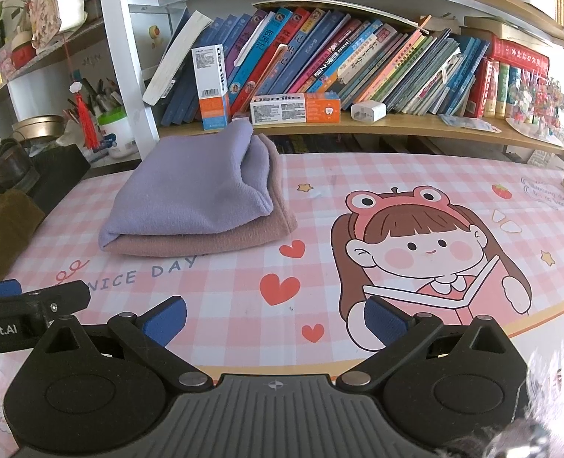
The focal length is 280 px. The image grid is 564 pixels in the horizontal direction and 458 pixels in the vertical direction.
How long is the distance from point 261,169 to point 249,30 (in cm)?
28.7

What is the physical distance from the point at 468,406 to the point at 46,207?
55.9 centimetres

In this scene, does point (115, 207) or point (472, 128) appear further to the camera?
point (472, 128)

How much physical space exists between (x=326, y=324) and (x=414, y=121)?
1.303 ft

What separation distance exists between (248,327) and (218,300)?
3.8 centimetres

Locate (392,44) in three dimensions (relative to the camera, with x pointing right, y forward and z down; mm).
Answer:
(197, 382, -325)

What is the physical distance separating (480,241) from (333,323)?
0.194 metres

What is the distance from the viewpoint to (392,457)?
0.032 metres

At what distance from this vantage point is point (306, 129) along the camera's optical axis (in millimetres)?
417

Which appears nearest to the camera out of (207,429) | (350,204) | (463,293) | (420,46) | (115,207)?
(207,429)

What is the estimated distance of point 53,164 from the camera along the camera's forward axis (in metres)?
0.400

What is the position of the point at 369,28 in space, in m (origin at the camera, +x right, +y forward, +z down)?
(0.146, 0.352, -0.331)

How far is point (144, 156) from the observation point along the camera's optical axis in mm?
432

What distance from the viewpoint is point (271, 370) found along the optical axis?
6.78 inches

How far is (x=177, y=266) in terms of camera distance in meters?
0.255

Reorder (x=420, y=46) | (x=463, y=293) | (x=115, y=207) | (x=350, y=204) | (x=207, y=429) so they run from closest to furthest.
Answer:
(x=207, y=429) → (x=463, y=293) → (x=115, y=207) → (x=350, y=204) → (x=420, y=46)

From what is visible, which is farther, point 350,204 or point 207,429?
point 350,204

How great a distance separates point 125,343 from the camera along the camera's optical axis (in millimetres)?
62

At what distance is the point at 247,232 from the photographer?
0.252 meters

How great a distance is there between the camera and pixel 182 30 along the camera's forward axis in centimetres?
31.3

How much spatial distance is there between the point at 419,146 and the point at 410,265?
44.3cm

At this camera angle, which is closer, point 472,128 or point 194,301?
point 194,301

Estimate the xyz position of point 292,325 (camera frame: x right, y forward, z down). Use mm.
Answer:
(8, 200, 72)
